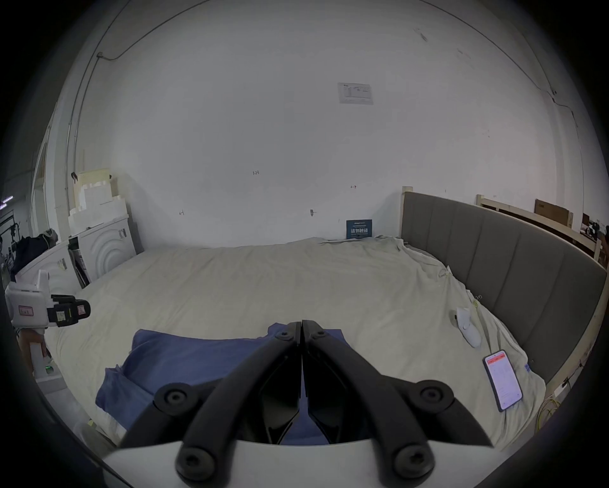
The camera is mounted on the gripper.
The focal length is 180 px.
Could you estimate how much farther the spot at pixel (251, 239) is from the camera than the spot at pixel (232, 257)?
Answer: About 26 centimeters further away.
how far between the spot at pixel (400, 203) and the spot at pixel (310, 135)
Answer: ~73 centimeters
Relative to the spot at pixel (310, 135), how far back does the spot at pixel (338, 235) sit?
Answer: Depth difference is 21 centimeters.
